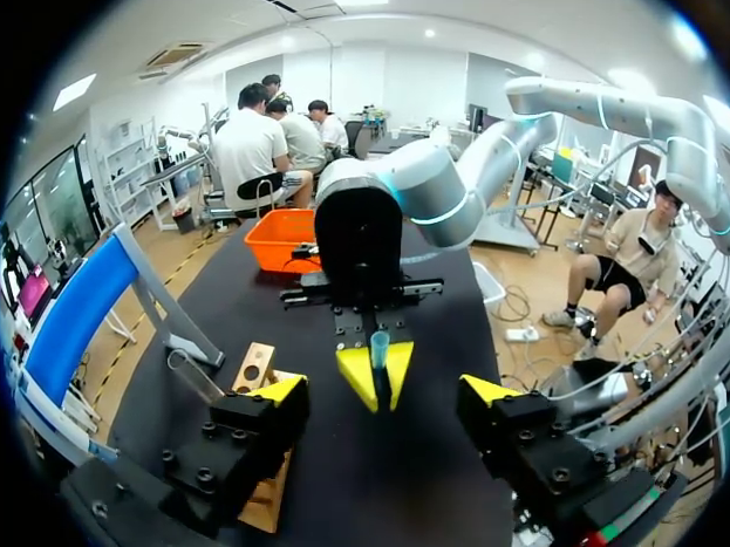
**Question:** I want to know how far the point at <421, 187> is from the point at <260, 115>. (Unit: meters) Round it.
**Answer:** 1.49 meters

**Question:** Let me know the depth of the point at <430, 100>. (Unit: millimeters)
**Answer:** 3916 millimeters

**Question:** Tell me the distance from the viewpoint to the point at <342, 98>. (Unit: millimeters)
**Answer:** 4102 millimeters

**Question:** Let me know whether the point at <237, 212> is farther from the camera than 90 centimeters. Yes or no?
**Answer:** Yes

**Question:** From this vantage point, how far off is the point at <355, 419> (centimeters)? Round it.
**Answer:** 30 centimeters

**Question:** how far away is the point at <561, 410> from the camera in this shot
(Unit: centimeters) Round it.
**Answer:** 67 centimeters

